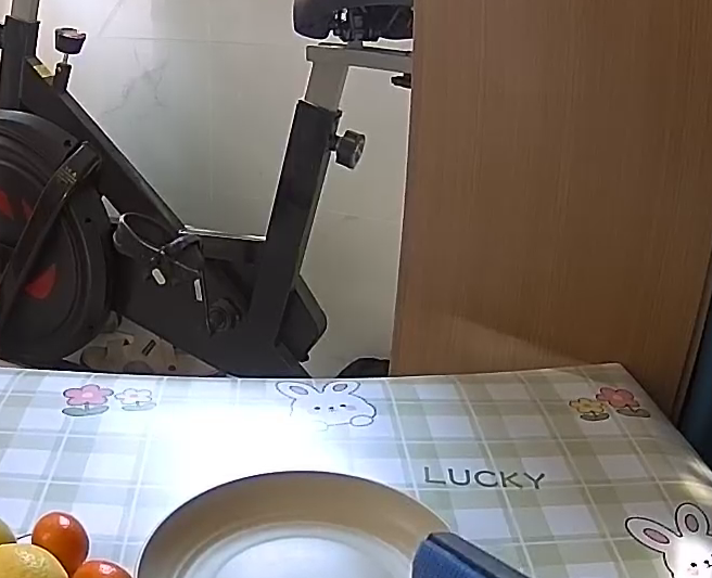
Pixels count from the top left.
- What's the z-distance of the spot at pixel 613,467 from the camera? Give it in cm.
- 61.7cm
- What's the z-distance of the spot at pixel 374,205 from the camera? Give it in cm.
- 157.4cm
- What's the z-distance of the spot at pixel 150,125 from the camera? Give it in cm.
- 162.4cm
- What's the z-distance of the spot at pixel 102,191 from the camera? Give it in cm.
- 137.0cm
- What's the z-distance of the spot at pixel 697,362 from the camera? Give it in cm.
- 75.5cm
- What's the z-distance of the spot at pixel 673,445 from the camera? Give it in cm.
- 66.2cm
